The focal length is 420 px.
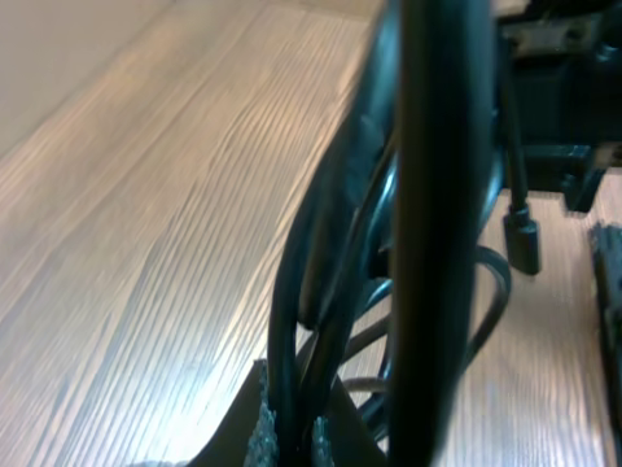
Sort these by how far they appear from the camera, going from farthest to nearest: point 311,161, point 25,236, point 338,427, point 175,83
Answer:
point 175,83, point 311,161, point 25,236, point 338,427

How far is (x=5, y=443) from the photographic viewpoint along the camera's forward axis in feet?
1.13

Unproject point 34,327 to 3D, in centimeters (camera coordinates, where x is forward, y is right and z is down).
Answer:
(40.6, -27.3, 9.3)

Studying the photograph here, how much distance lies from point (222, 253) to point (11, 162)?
0.32m

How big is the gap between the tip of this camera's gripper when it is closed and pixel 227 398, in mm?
316

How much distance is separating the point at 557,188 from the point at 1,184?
1.944ft

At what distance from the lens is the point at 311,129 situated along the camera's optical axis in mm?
609

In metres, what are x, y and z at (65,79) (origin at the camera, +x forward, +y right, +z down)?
(0.607, -0.361, -0.226)

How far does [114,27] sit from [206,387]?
601 millimetres

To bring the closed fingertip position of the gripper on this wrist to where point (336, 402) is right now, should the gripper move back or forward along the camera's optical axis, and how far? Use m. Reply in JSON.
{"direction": "back", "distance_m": 0.023}

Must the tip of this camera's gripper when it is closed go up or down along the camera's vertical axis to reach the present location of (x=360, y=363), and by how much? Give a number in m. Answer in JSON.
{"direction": "down", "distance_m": 0.092}

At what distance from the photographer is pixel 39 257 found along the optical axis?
45.3 centimetres

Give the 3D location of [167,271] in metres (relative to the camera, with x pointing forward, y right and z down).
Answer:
(0.454, -0.156, 0.042)

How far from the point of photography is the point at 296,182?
1.787 ft

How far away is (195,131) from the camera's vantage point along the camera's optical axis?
1.940 feet

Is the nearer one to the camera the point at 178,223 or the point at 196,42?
the point at 178,223

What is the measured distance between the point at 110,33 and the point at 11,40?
18.6 cm

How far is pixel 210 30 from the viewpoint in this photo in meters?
0.76

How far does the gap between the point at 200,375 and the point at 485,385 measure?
270 mm

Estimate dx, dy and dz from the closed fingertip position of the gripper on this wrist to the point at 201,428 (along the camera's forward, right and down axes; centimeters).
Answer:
(26.8, -9.3, 13.6)

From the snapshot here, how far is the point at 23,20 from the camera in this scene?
20.43 inches

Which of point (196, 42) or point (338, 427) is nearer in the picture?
point (338, 427)

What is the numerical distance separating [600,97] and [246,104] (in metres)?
0.55

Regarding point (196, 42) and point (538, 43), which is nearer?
point (538, 43)

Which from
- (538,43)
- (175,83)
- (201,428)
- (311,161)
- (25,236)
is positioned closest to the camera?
(538,43)

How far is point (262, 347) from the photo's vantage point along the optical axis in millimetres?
412

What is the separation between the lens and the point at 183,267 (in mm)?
458
